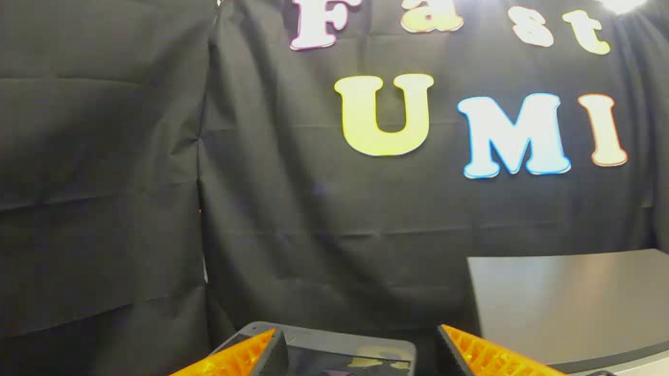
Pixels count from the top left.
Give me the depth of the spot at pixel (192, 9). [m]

Approx. 0.963 metres.

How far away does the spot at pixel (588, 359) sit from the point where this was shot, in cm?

Approx. 13.7 centimetres.

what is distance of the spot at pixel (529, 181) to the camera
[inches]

Approx. 34.1 inches.

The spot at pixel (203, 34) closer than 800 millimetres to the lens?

No.

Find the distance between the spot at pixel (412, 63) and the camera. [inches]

Approx. 39.2 inches.

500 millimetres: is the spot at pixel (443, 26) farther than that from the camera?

Yes.

